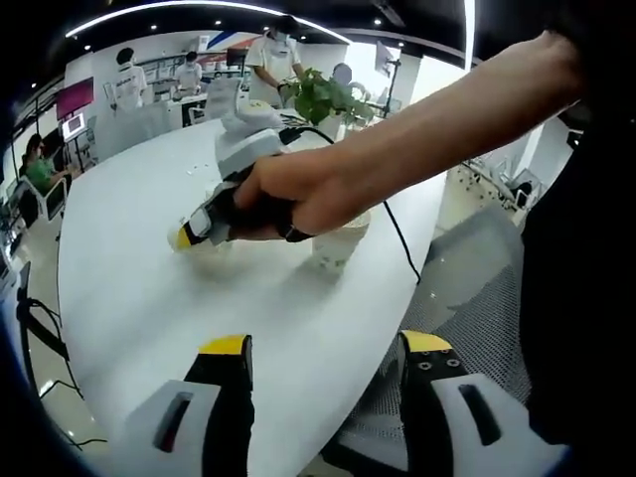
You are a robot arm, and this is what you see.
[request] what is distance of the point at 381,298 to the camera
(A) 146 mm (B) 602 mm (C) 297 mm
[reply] (C) 297 mm
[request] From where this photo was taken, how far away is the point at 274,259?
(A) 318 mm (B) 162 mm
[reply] (A) 318 mm
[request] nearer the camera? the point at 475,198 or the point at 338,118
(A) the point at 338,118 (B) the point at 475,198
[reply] (A) the point at 338,118
